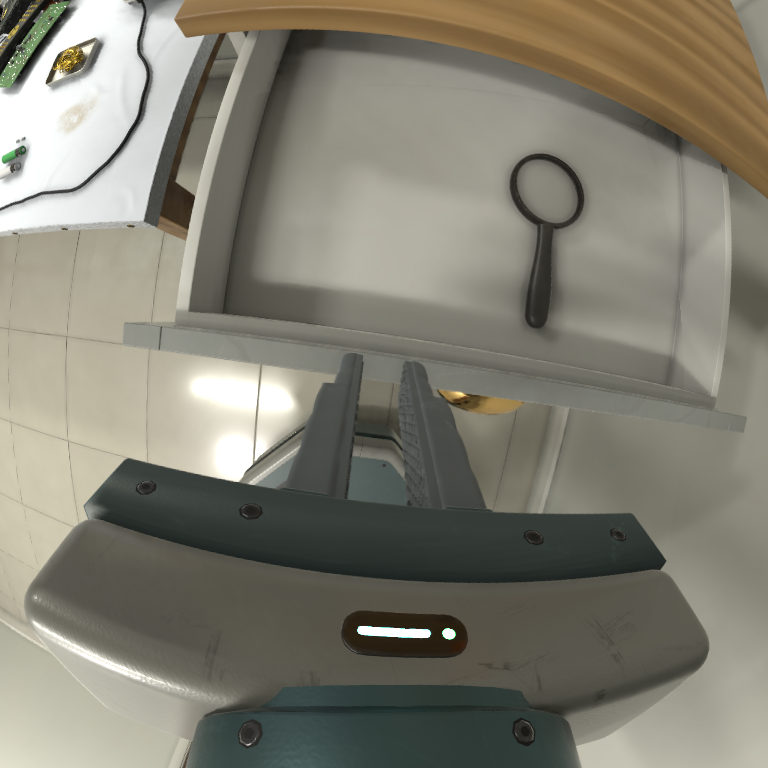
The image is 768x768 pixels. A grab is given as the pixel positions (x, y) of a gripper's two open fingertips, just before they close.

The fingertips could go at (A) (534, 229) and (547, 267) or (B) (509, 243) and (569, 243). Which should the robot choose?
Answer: B

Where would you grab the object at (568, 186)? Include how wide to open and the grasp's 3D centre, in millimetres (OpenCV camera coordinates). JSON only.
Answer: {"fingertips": [[523, 237], [570, 239]], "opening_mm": 56, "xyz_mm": [166, -148, 344]}

